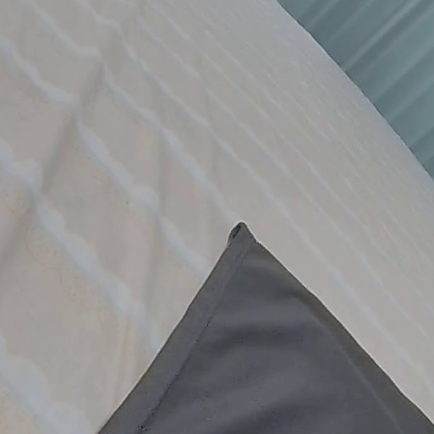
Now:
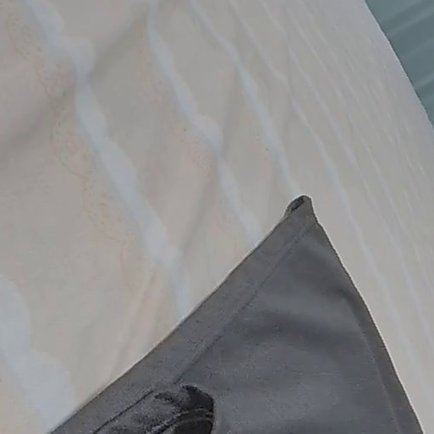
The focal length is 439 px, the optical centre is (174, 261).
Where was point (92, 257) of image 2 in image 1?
[79, 326]
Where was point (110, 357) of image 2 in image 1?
[109, 394]
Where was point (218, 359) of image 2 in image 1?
[193, 374]
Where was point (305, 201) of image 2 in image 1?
[242, 227]
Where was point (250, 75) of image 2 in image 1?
[174, 132]
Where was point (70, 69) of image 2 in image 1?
[27, 188]
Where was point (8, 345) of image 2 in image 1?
[37, 403]
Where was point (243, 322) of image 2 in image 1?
[207, 342]
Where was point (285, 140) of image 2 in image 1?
[216, 178]
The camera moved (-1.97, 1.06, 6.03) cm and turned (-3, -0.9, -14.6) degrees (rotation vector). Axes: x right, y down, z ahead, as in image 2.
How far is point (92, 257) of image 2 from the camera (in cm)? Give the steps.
Same point in image 1: (79, 326)
Lens distortion: small
With the camera's turn undone = (79, 326) rotated by (3, 0.9, 14.6) degrees = (76, 278)
Disparity in y = 278 - 257 = 21 px
Pixels from centre = 278 - 261 = 17 px
Depth = (focal length · move down - pixels from centre · move ahead) / disparity = (439 · 1.06 - 17 · 6.03) / 21 = (465.34 - 102.51) / 21 = 362.83 / 21 = 17.3 cm
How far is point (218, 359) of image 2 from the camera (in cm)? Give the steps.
Same point in image 1: (193, 374)
Lens distortion: small
With the camera's turn undone = (193, 374) rotated by (3, 0.9, 14.6) degrees = (174, 352)
Disparity in x = 174 - 218 = -44 px
Pixels from centre = 174 - 174 = 0 px
Depth = (focal length · move right - pixels from centre · move ahead) / disparity = (439 · (-1.97) - 0 · 6.03) / (-44) = (-864.83 - 0) / (-44) = -864.83 / (-44) = 19.7 cm
